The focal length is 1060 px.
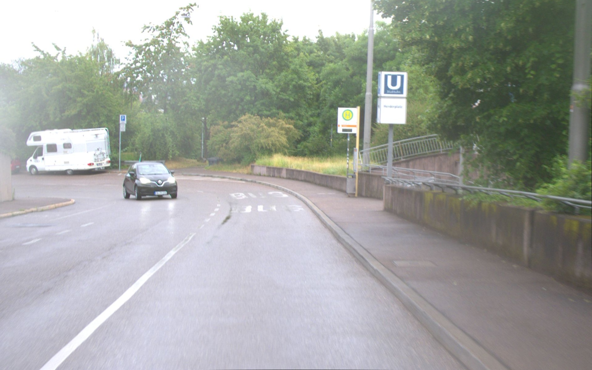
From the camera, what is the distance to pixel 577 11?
57.4ft

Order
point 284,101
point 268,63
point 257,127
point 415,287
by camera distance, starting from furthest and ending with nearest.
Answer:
point 268,63 → point 284,101 → point 257,127 → point 415,287

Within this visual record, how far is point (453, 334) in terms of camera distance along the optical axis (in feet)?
29.3

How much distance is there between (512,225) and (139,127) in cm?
6577

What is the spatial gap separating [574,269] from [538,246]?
1.56 metres

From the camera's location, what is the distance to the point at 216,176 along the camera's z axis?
61552 mm

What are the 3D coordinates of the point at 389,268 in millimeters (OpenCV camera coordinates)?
(1331, 1201, 14656)

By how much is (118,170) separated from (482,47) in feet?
180

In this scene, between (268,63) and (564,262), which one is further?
(268,63)

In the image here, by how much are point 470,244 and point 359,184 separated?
21512 mm

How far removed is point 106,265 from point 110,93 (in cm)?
6007

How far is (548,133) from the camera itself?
1836cm

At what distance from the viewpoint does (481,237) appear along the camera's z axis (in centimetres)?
1734

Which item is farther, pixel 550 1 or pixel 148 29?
pixel 148 29

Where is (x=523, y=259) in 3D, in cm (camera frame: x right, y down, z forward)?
(315, 107, 1456)

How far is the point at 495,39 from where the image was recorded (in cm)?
1799

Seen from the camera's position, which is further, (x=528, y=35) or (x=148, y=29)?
(x=148, y=29)

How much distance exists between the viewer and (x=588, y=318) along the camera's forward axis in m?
9.94

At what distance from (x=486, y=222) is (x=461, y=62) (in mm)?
3353

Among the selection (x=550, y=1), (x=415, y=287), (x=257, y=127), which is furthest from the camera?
(x=257, y=127)

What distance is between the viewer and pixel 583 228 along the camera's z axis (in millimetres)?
11905

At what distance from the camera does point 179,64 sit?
73783 millimetres

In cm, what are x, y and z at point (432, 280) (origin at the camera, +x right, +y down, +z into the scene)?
(170, 120, 1294)
